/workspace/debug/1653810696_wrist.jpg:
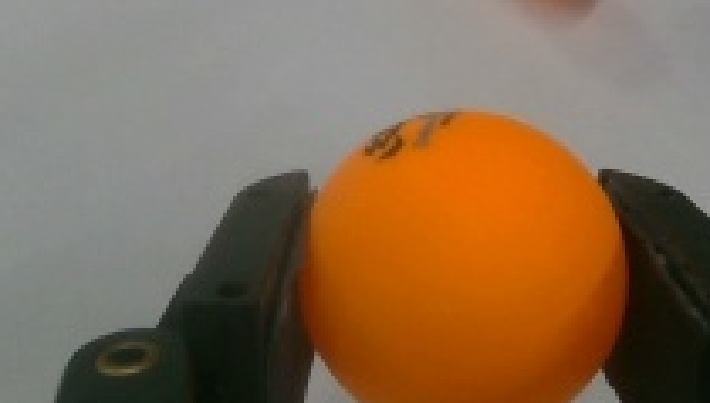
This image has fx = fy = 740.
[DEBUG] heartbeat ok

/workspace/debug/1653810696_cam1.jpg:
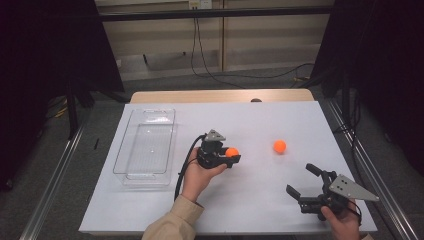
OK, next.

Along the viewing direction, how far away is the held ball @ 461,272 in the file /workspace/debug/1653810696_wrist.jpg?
2.6 in
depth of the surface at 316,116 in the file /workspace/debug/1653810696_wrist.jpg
7.9 in
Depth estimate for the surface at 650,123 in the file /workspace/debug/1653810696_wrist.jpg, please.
8.9 in
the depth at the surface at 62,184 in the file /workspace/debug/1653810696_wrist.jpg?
6.9 in
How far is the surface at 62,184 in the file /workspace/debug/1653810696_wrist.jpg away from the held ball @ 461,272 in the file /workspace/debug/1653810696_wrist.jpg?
5.3 in
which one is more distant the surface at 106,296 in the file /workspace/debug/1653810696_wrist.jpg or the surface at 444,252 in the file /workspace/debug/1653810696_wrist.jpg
the surface at 106,296 in the file /workspace/debug/1653810696_wrist.jpg
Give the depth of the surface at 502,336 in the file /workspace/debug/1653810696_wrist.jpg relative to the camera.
2.6 in
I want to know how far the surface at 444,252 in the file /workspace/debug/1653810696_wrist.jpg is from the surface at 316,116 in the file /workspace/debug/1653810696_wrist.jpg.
5.5 in
